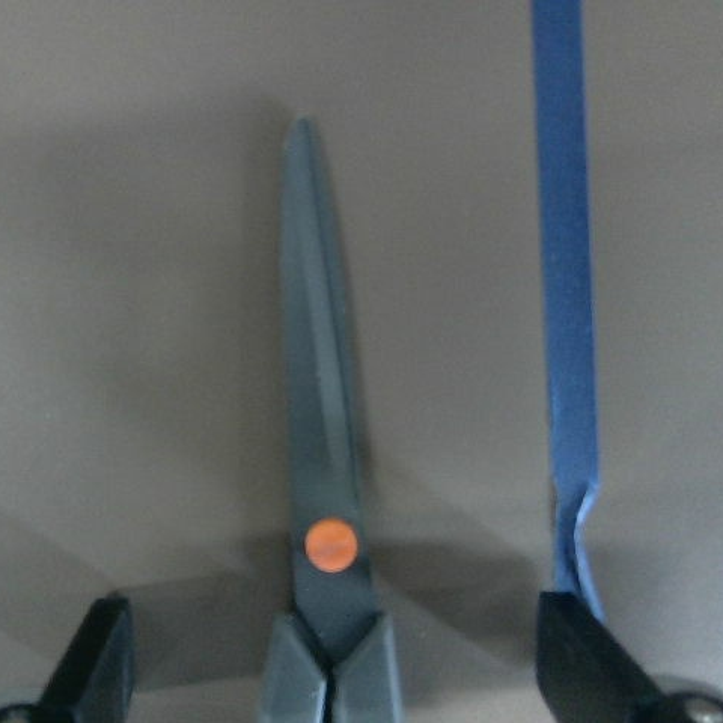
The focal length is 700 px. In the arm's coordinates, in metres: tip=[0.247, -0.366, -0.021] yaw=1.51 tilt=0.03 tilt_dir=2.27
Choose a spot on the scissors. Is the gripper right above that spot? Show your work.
Scissors: at (330, 661)
Spot straight below the gripper: (330, 613)
Error right in the image ≈ -0.002 m
Error up in the image ≈ 0.001 m
Image right, in the arm's axes = (cos(yaw), sin(yaw)) = (cos(1.51), sin(1.51)) = (0.061, 0.998)
Image up, in the arm's axes = (-sin(yaw), cos(yaw)) = (-0.998, 0.061)
Move = error right × image right + error up × image up = -0.002 × (0.061, 0.998) + 0.001 × (-0.998, 0.061) = (-0.001, -0.002) m
Goal = tip + move = (0.247, -0.366) + (-0.001, -0.002) = (0.246, -0.368) m
Distance to move = √((-0.001)² + (-0.002)²) = 0.002 m
Lined up (within 0.02 m)? 0.002 < 0.02, so yes
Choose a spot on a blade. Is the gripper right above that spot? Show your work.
Blade: at (335, 601)
Spot straight below the gripper: (330, 613)
Error right in the image ≈ -0.001 m
Error up in the image ≈ 0.012 m
Image right, in the arm's axes = (cos(yaw), sin(yaw)) = (cos(1.51), sin(1.51)) = (0.061, 0.998)
Image up, in the arm's axes = (-sin(yaw), cos(yaw)) = (-0.998, 0.061)
Move = error right × image right + error up × image up = -0.001 × (0.061, 0.998) + 0.012 × (-0.998, 0.061) = (-0.012, 0.000) m
Goal = tip + move = (0.247, -0.366) + (-0.012, 0.000) = (0.235, -0.366) m
Distance to move = √((-0.012)² + 0.000²) = 0.012 m
Lined up (within 0.02 m)? 0.012 < 0.02, so yes
